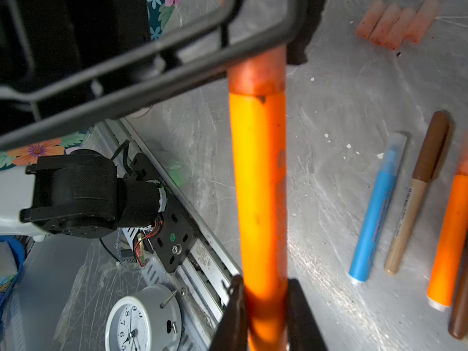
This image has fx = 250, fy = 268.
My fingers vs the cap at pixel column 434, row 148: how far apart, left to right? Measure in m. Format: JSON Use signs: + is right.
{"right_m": 0.146}

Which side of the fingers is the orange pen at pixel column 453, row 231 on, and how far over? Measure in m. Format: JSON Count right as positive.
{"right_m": 0.148}

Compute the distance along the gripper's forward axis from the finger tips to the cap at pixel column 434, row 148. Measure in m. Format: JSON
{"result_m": 0.128}

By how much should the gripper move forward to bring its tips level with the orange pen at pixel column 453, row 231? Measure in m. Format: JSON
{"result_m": 0.084}

